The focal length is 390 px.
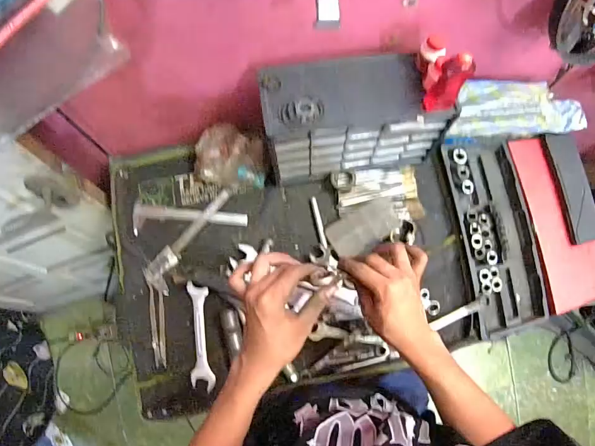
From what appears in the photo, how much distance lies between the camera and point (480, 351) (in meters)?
1.33

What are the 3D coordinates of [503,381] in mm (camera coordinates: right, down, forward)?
(807, 638, 1297)

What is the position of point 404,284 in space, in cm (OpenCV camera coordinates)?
(13.0, 7.6, 46.2)

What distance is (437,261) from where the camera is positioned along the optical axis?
2.287 feet

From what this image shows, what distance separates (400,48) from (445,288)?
1.448 feet

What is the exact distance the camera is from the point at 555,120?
67.7 centimetres

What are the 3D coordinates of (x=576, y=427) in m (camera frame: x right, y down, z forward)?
(1.197, 0.908, 1.201)

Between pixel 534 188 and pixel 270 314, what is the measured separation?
2.044ft

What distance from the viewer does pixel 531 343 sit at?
1.33 meters

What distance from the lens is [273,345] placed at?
411 millimetres

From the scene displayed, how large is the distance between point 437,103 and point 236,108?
33.4 cm

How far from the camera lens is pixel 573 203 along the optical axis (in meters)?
0.66

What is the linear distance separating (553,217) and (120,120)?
86.6 cm

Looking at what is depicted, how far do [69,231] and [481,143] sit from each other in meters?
0.94

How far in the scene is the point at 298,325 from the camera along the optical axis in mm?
425

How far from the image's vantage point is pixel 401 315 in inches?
17.88

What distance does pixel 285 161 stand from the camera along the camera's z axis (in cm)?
63.2
